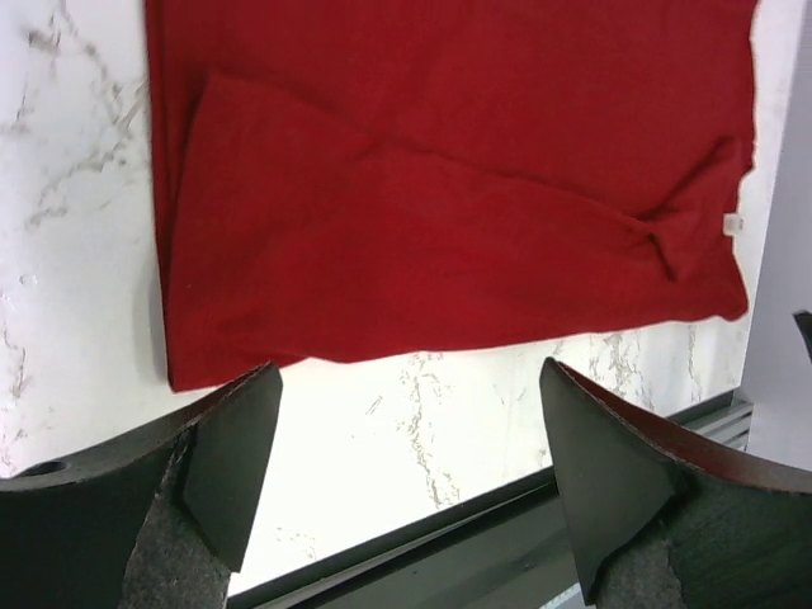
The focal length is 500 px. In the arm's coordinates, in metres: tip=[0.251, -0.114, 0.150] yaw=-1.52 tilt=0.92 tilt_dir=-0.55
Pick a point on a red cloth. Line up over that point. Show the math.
Red cloth: pixel (393, 176)
Where the gripper would land: (255, 311)
Offset right in the picture ≈ 0.087 m
Offset up in the picture ≈ 0.071 m
Picture right, in the arm's axes = (cos(yaw), sin(yaw)) = (cos(-1.52), sin(-1.52)) = (0.051, -0.999)
Picture up, in the arm's axes = (-sin(yaw), cos(yaw)) = (0.999, 0.051)
Move = offset right × picture right + offset up × picture up = 0.087 × (0.051, -0.999) + 0.071 × (0.999, 0.051) = (0.075, -0.083) m
Goal = tip + move = (0.251, -0.114) + (0.075, -0.083) = (0.326, -0.197) m
Length of the move = √(0.075² + (-0.083)²) = 0.112 m
Lined up already (within 0.02 m)? 0.112 ≥ 0.02, so no
